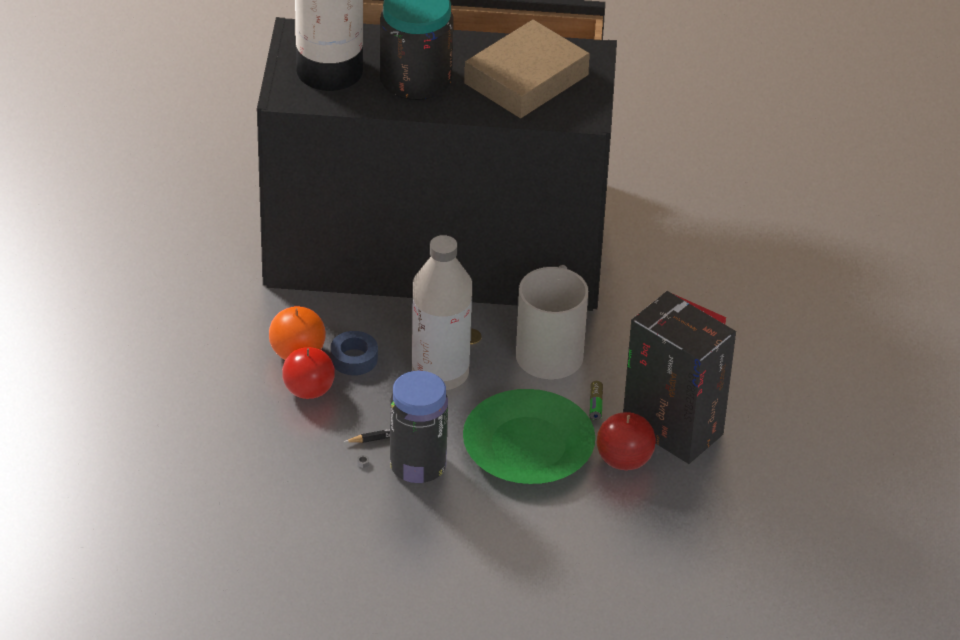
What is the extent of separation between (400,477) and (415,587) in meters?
0.16

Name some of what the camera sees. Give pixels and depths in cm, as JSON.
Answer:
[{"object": "battery", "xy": [596, 400], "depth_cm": 324.0}, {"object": "box", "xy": [679, 374], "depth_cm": 311.6}]

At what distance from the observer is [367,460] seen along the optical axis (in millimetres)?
3171

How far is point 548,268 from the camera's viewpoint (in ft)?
10.72

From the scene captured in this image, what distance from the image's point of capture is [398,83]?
3203mm

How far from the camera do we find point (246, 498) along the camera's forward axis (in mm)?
3133

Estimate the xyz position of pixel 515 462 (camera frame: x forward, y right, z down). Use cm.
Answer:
(317.9, 4.0, 15.9)

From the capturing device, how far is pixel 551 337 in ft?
10.62

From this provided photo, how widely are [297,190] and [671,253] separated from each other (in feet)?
1.58

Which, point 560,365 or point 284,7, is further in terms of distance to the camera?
point 284,7

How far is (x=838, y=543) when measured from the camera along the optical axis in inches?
122.41

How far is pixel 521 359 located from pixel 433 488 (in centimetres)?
22.0

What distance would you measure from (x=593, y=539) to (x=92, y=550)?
0.54 metres

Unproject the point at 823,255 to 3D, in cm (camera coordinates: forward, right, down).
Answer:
(345.3, 41.7, -7.8)

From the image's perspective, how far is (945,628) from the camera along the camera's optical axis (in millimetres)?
3025

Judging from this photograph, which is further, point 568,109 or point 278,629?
point 568,109

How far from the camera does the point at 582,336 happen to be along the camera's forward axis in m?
3.27
